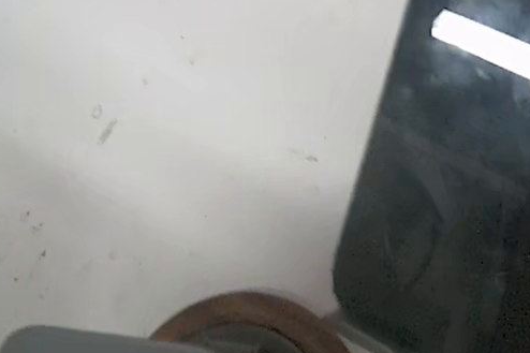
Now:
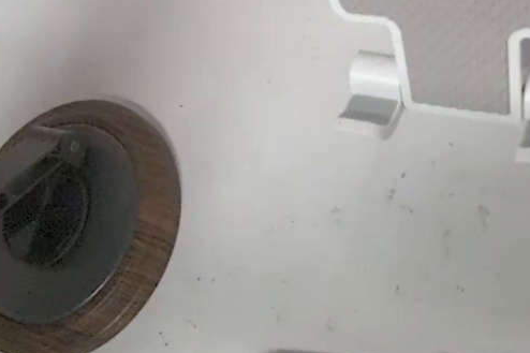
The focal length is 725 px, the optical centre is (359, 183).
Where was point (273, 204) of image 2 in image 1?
out of view
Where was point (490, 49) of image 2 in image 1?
out of view
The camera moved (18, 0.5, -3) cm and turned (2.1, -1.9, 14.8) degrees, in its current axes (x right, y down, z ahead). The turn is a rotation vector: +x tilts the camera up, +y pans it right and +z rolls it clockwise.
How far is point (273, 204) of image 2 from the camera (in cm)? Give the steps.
In image 1: out of view, so can't triangulate
Estimated depth ≈ 25.0 cm
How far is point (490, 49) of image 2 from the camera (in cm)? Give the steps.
In image 1: out of view, so can't triangulate
Estimated depth ≈ 18.1 cm
